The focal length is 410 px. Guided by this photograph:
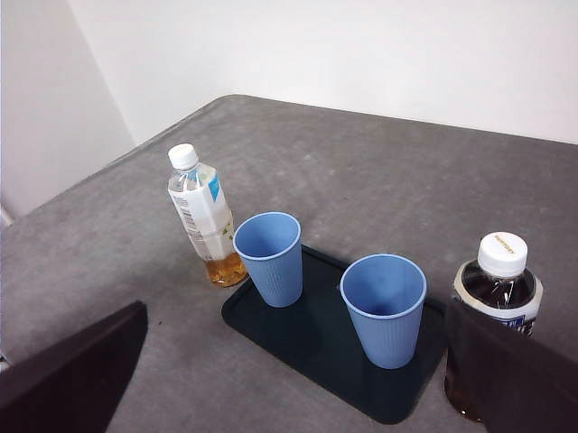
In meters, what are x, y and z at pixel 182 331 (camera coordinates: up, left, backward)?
(-0.154, 0.150, -0.541)

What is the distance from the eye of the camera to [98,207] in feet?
2.650

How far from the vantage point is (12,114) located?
1195mm

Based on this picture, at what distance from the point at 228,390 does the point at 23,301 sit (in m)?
0.396

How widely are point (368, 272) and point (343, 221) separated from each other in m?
0.215

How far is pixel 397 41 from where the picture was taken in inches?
30.43

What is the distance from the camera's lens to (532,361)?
0.084m

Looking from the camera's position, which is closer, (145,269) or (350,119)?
(145,269)

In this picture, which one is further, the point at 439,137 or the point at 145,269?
the point at 439,137

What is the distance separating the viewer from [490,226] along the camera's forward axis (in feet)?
1.910

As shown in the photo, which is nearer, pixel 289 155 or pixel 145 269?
pixel 145 269

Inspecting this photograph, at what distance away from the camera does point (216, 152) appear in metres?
0.897

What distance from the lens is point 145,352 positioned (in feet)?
1.727

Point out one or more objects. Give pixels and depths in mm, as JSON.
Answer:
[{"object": "cups", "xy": [270, 257], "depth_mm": 462}]

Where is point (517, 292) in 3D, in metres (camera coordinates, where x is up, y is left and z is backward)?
(-0.055, -0.156, -0.290)

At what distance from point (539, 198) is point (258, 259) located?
435mm

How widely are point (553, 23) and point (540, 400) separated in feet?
2.314

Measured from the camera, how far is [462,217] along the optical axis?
0.607 meters
